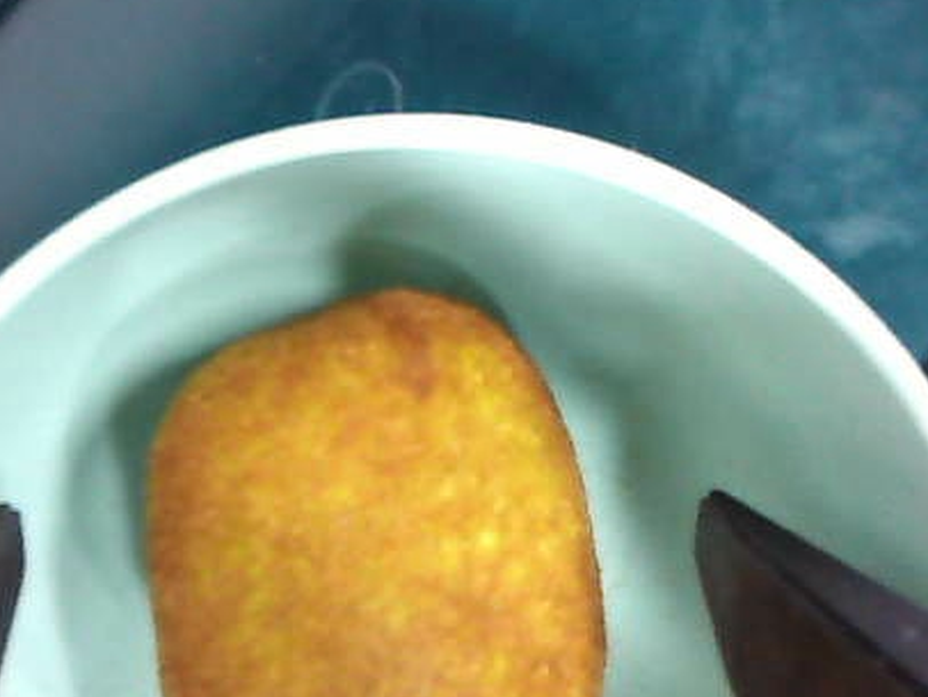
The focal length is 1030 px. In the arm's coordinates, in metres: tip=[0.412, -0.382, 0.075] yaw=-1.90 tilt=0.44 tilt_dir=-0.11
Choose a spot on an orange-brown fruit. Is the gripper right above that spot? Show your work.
Orange-brown fruit: at (380, 561)
Spot straight below the gripper: (373, 527)
Offset right in the picture ≈ 0.001 m
Offset up in the picture ≈ -0.003 m
Picture right, in the arm's axes = (cos(yaw), sin(yaw)) = (cos(-1.90), sin(-1.90)) = (-0.323, -0.946)
Picture up, in the arm's axes = (-sin(yaw), cos(yaw)) = (0.946, -0.323)
Move = offset right · picture right + offset up · picture up = 0.001 · (-0.323, -0.946) + (-0.003) · (0.946, -0.323) = (-0.003, 0.000) m
Goal = tip + move = (0.412, -0.382) + (-0.003, 0.000) = (0.409, -0.382) m
Distance to move = √((-0.003)² + 0.000²) = 0.003 m
Lined up (within 0.02 m)? 0.003 < 0.02, so yes
